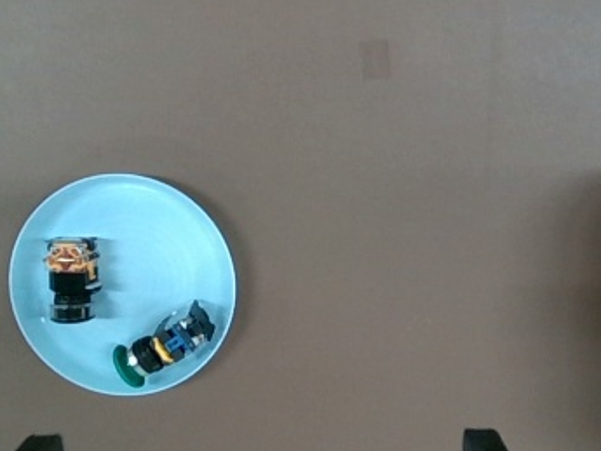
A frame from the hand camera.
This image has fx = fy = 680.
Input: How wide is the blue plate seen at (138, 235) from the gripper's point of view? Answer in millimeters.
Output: I'd say 188 mm.
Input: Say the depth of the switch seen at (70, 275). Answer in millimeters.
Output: Looks like 534 mm.
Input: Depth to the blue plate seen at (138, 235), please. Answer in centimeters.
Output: Maybe 55.8 cm.
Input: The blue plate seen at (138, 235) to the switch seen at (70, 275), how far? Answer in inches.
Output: The distance is about 2.4 in.
